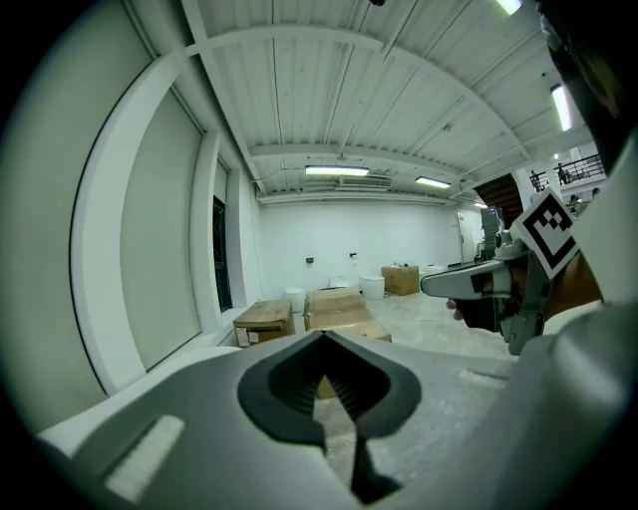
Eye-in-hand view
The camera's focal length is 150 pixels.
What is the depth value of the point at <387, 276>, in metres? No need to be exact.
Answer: 3.49 metres
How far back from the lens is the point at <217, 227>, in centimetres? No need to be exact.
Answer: 193 centimetres
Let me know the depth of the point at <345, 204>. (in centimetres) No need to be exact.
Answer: 372 centimetres
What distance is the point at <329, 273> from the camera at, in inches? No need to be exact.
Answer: 141 inches
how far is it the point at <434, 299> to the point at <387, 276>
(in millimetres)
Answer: 1204 millimetres
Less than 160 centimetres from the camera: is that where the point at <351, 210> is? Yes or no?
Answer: No
